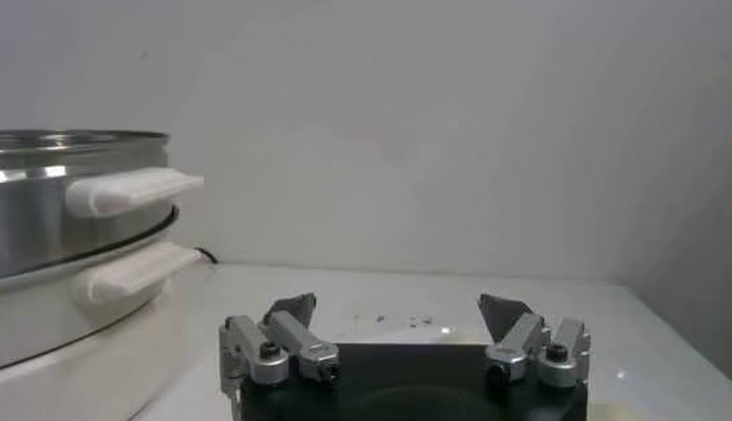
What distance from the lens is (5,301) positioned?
0.26 meters

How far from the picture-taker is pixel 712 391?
385mm

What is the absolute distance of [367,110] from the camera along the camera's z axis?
630mm

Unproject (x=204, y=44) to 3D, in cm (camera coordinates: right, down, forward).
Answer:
(-23.8, -24.5, 64.7)

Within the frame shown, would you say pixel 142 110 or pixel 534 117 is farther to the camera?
pixel 142 110

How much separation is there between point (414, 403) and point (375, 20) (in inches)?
22.33

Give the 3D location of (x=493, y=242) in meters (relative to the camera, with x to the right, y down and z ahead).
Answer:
(0.187, 0.047, 0.640)

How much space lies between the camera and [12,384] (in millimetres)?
273

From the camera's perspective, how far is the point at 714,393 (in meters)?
0.38

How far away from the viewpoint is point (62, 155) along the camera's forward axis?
269 millimetres

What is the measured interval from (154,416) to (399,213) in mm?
399

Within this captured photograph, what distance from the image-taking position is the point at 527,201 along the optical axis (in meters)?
0.62

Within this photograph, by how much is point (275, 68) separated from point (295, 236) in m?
0.25

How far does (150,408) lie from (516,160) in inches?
20.26

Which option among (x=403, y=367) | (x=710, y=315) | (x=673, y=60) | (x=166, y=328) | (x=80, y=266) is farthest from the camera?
(x=710, y=315)

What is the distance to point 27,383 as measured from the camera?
27.8 cm

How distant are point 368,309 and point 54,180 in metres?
0.37

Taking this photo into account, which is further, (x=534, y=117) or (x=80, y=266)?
(x=534, y=117)

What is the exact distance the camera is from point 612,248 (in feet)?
2.02

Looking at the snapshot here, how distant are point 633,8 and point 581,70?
0.317 ft

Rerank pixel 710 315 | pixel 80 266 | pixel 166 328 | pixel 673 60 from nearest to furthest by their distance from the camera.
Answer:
pixel 80 266 < pixel 166 328 < pixel 673 60 < pixel 710 315

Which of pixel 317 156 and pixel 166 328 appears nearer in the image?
pixel 166 328

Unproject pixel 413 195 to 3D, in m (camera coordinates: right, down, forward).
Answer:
(0.070, -0.022, 0.642)
